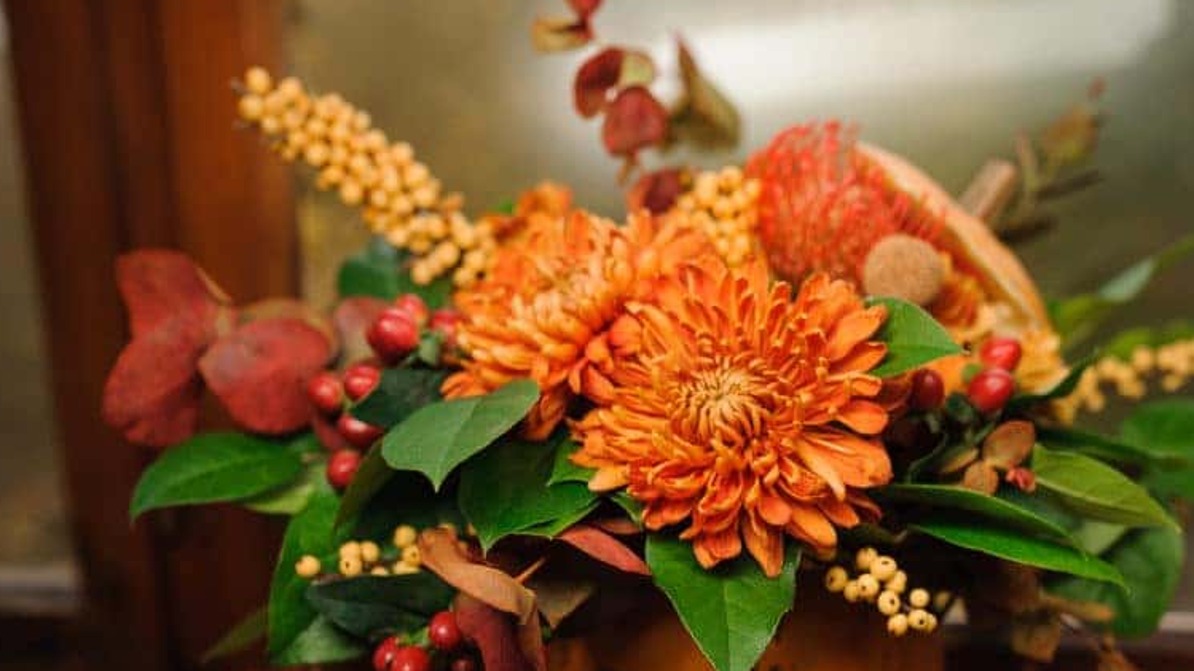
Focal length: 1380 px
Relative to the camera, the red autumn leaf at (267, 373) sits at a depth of 22.0 inches.
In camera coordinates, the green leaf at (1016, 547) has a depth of 19.5 inches.
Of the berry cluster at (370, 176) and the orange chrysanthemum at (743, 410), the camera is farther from the berry cluster.
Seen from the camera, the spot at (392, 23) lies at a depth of 30.3 inches.
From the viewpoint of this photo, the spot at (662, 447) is 18.9 inches away.
